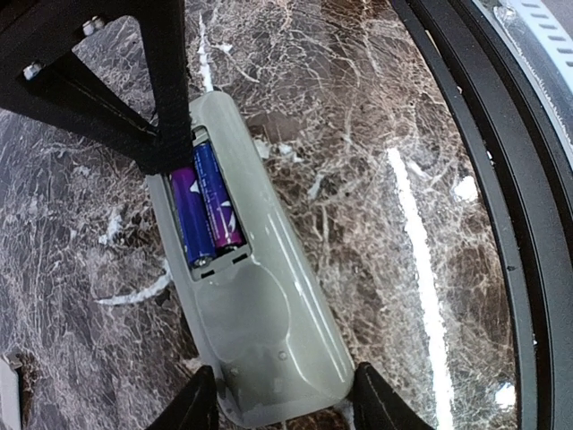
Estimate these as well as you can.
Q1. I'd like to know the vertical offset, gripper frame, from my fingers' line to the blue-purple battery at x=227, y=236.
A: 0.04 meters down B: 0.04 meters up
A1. B

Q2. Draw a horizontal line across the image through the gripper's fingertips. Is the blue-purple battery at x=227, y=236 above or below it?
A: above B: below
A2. A

